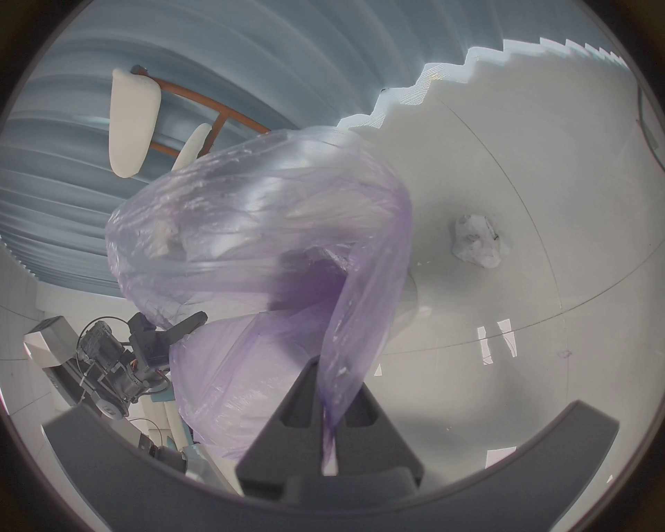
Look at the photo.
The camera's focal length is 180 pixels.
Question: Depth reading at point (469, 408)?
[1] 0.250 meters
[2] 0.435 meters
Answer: 1

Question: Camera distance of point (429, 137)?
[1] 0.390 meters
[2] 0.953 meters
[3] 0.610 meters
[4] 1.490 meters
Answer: 1

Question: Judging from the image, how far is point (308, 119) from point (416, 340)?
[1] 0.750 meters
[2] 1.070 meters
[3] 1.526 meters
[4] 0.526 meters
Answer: 1

